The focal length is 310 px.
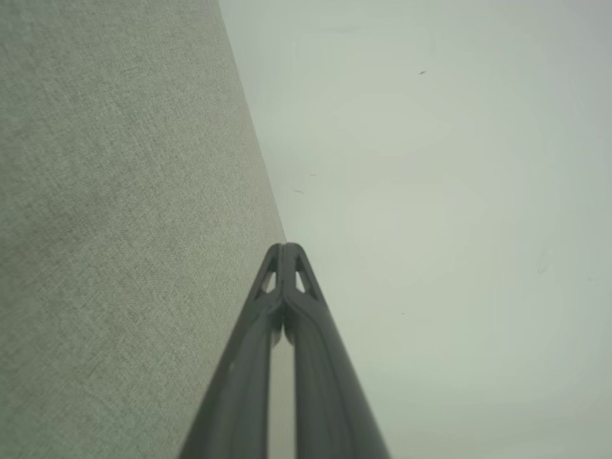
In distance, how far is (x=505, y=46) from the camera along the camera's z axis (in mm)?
450

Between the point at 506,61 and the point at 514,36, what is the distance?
0.107ft

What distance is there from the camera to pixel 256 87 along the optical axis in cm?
52.0

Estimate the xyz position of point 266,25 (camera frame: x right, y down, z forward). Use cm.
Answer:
(-6.2, -31.6, 46.5)

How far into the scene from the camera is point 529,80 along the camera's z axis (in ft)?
1.542

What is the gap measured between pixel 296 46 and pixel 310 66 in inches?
1.47

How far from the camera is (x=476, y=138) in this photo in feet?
1.732

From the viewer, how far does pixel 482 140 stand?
1.734ft

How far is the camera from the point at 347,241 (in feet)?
2.244

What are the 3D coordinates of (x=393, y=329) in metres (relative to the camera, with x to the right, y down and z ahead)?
(0.202, 0.235, 0.757)

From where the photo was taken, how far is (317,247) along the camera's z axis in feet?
2.304

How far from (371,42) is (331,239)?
0.377 meters

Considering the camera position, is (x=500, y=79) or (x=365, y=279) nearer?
(x=500, y=79)

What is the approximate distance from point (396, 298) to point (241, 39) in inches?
23.94

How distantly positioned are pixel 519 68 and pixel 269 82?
37.6 cm

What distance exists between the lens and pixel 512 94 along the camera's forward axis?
484mm

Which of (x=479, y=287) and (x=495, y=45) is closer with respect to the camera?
(x=495, y=45)

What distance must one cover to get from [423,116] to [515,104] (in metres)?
0.133

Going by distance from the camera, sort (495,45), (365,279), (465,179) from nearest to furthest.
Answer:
1. (495,45)
2. (465,179)
3. (365,279)

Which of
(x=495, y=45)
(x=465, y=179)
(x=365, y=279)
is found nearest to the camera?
(x=495, y=45)

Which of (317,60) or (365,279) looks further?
(365,279)

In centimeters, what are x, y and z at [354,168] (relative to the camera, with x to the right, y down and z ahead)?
(8.7, -11.3, 58.8)

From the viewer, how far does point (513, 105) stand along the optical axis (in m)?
0.492
